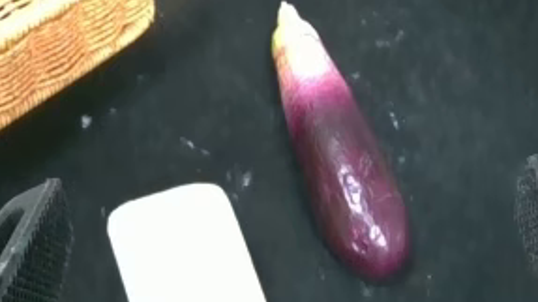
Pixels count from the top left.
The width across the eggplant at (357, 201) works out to 4.1 cm.
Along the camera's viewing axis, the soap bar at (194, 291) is 27.9 cm out.
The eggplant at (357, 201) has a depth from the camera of 29.8 cm.
